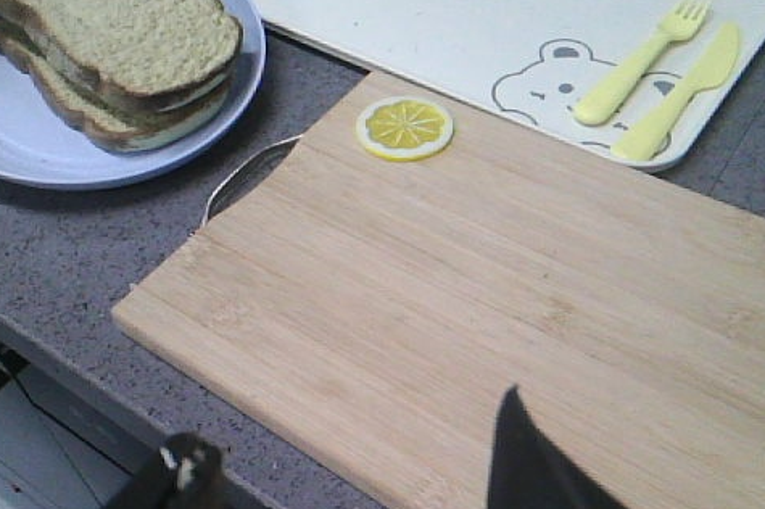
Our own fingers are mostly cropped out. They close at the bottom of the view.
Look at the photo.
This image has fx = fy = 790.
<question>side-to-side offset of the wooden cutting board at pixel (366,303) from fingertips</question>
<answer>0.011 meters to the right</answer>
<question>if the hand moves 0.13 meters straight ahead, does it still fall short of the wooden cutting board
Reply YES or NO.</question>
<answer>YES</answer>
